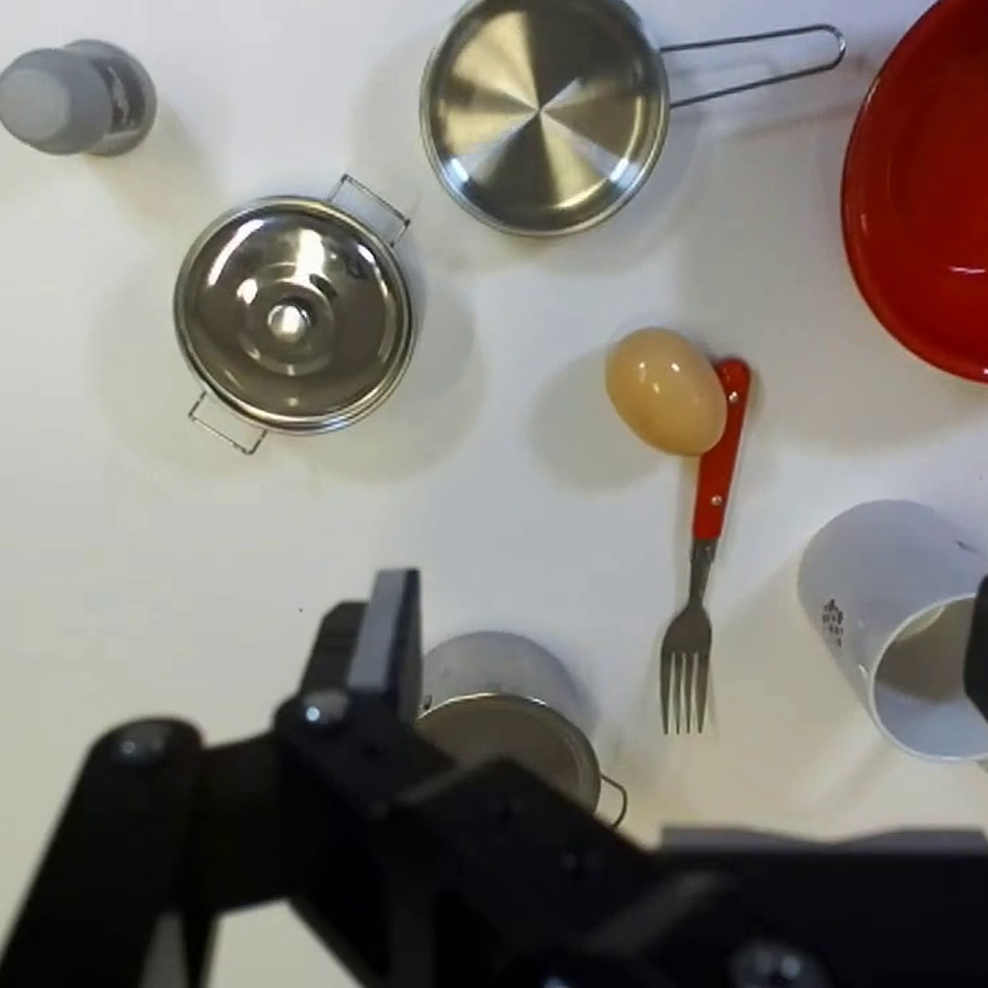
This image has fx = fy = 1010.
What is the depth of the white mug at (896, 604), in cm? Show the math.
Physical size ≈ 11.8 cm
Edges: (890, 499), (906, 751)
Apparent size = √((906 - 890)² + (751 - 499)²) = 253 px
Depth = focal length · physical size / apparent size = 1010 · 11.8 / 253 = 47.1 cm
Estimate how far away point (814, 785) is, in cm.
54.1
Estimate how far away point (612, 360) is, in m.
0.44
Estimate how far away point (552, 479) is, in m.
0.48
